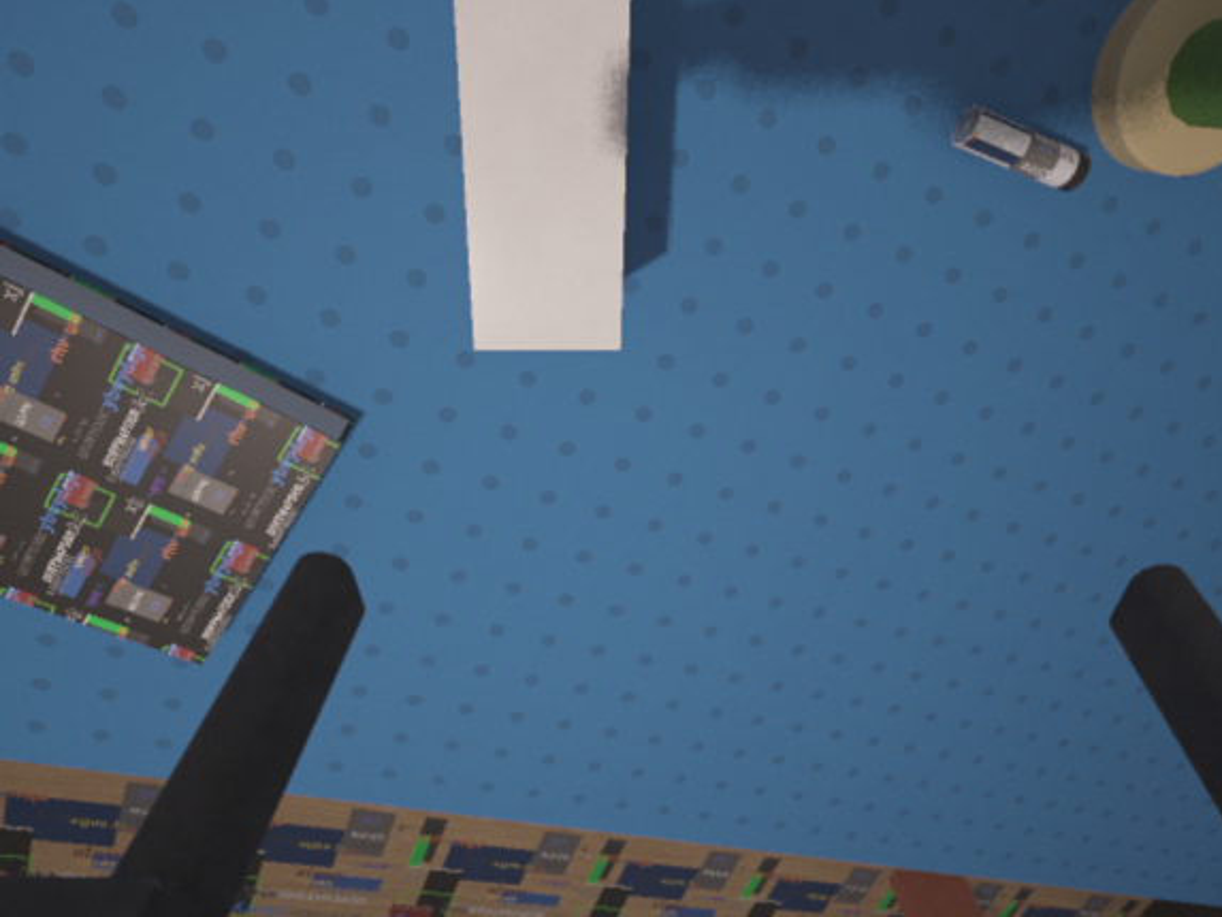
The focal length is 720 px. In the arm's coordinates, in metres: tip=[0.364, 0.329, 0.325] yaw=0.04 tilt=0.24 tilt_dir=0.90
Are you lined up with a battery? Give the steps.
Battery: at (1020, 150)
Spot straight below the gripper: (609, 236)
Gap right in the picture ≈ 0.187 m
Gap up in the picture ≈ 0.041 m
Picture right, in the arm's axes = (cos(yaw), sin(yaw)) = (cos(0.04), sin(0.04)) = (0.999, 0.040)
Picture up, in the arm's axes = (-sin(yaw), cos(yaw)) = (-0.040, 0.999)
Move = gap right · picture right + gap up · picture up = 0.187 · (0.999, 0.040) + 0.041 · (-0.040, 0.999) = (0.185, 0.048) m
Goal = tip + move = (0.364, 0.329) + (0.185, 0.048) = (0.549, 0.377) m
Length of the move = √(0.185² + 0.048²) = 0.191 m
Lined up (within 0.02 m)? 0.191 ≥ 0.02, so no
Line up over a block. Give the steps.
Block: at (542, 116)
Spot straight below the gripper: (609, 236)
Gap right in the picture ≈ -0.027 m
Gap up in the picture ≈ 0.055 m
Picture right, in the arm's axes = (cos(yaw), sin(yaw)) = (cos(0.04), sin(0.04)) = (0.999, 0.040)
Picture up, in the arm's axes = (-sin(yaw), cos(yaw)) = (-0.040, 0.999)
Move = gap right · picture right + gap up · picture up = -0.027 · (0.999, 0.040) + 0.055 · (-0.040, 0.999) = (-0.029, 0.054) m
Goal = tip + move = (0.364, 0.329) + (-0.029, 0.054) = (0.335, 0.383) m
Length of the move = √((-0.029)² + 0.054²) = 0.061 m
Lined up before moving (within 0.02 m)? 0.061 ≥ 0.02, so no
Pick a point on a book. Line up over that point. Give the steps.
Book: at (139, 463)
Spot straight below the gripper: (609, 236)
Gap right in the picture ≈ -0.208 m
Gap up in the picture ≈ -0.091 m
Picture right, in the arm's axes = (cos(yaw), sin(yaw)) = (cos(0.04), sin(0.04)) = (0.999, 0.040)
Picture up, in the arm's axes = (-sin(yaw), cos(yaw)) = (-0.040, 0.999)
Move = gap right · picture right + gap up · picture up = -0.208 · (0.999, 0.040) + (-0.091) · (-0.040, 0.999) = (-0.204, -0.099) m
Goal = tip + move = (0.364, 0.329) + (-0.204, -0.099) = (0.160, 0.230) m
Length of the move = √((-0.204)² + (-0.099)²) = 0.227 m
Lined up before moving (within 0.02 m)? 0.227 ≥ 0.02, so no
